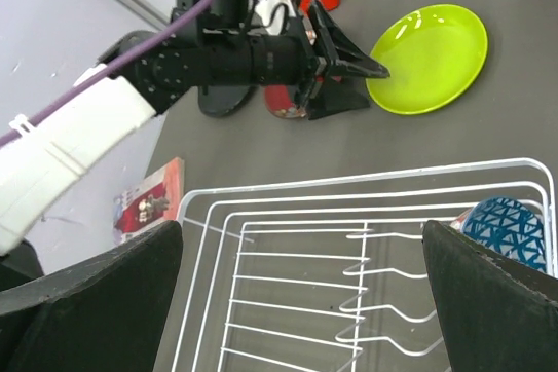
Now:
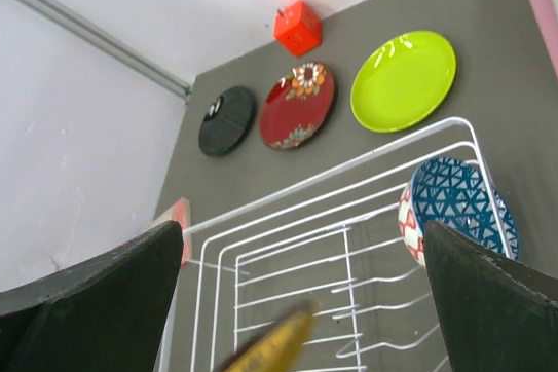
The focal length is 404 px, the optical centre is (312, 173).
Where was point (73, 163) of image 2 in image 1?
hidden
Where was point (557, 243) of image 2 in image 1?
out of view
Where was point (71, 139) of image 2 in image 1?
[61, 85]
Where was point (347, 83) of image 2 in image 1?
hidden
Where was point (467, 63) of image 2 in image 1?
[498, 45]
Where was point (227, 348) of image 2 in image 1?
[220, 317]
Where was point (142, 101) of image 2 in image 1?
hidden
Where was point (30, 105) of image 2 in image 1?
[16, 44]
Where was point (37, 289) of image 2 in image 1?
on the gripper
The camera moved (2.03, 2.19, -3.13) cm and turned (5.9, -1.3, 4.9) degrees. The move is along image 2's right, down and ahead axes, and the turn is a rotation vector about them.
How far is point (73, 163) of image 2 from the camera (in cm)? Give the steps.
Same point in image 1: hidden, so can't triangulate
Estimated depth ≈ 80.0 cm
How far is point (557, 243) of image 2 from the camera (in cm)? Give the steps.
Same point in image 1: out of view, so can't triangulate
Estimated depth ≈ 36.1 cm
